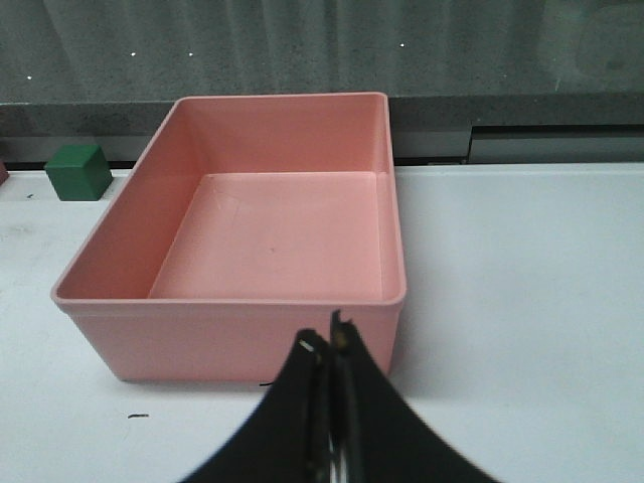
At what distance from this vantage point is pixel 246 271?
1.593 ft

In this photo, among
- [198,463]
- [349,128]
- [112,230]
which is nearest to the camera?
[198,463]

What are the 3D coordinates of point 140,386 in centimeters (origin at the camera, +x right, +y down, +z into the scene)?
(-14.2, 12.5, 39.6)

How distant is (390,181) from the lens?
0.419m

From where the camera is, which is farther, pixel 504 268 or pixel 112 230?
pixel 504 268

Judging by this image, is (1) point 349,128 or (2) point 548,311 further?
(1) point 349,128

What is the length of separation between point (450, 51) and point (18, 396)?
2.006 feet

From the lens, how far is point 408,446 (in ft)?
0.225

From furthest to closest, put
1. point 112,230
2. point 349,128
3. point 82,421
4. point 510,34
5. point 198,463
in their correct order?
point 510,34
point 349,128
point 112,230
point 82,421
point 198,463

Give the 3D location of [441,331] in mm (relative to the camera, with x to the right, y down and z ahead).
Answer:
(104, 86, 422)

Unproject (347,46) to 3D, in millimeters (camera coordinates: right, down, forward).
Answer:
(41, -257, 698)

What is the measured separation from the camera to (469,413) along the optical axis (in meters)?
0.364

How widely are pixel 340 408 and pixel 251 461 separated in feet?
0.084

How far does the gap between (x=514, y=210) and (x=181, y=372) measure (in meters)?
0.381

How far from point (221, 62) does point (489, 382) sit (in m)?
0.522

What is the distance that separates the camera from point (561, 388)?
0.375m

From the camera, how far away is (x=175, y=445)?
35.7 cm

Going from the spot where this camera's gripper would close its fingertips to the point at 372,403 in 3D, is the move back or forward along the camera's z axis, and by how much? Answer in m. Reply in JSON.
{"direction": "back", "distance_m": 0.036}

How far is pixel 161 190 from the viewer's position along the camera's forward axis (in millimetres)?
502

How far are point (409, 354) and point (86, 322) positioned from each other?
0.245 metres

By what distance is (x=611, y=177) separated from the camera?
582 millimetres

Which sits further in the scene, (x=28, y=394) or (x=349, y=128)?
(x=349, y=128)

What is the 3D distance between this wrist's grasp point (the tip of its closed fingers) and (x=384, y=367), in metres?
0.273

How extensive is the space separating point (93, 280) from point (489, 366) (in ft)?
1.033

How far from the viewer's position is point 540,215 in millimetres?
536

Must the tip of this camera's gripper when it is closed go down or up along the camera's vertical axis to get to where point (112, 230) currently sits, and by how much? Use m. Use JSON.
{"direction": "up", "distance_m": 0.031}

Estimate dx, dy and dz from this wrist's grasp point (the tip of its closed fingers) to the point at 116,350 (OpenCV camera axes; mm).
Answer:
(-153, 57, 252)
